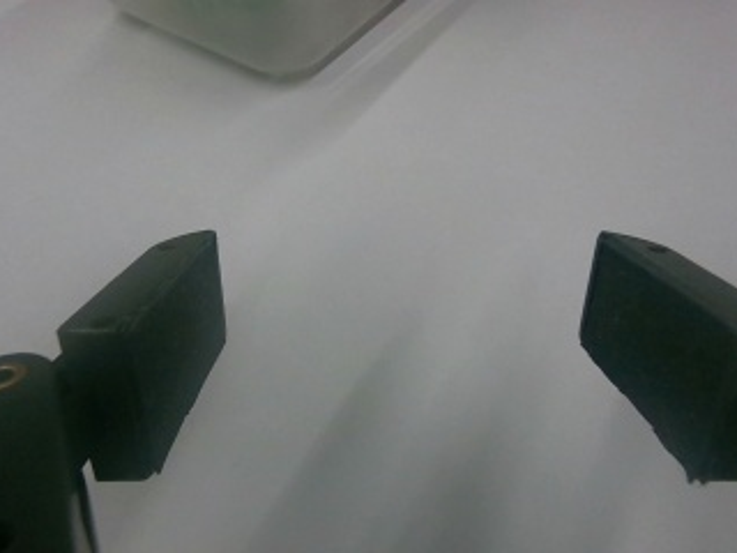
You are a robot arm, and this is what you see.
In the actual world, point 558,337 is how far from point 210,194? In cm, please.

12.6 cm

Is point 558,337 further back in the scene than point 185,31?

nope

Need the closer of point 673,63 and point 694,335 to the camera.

point 694,335

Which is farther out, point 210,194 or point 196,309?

point 210,194

